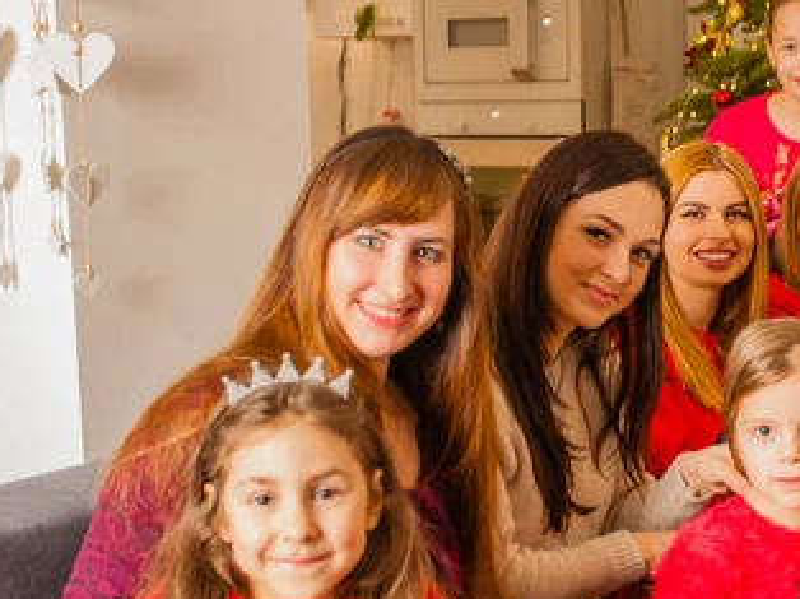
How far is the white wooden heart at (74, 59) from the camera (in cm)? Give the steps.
Endpoints: (43, 51), (116, 51)
Physical size ≈ 11.0 cm
Size in the image = 116 - 43 = 73 px
Focal length ≈ 1410 px
Depth = focal length · physical size / size in the image = 1410 · 11.0 / 73 = 212.5 cm
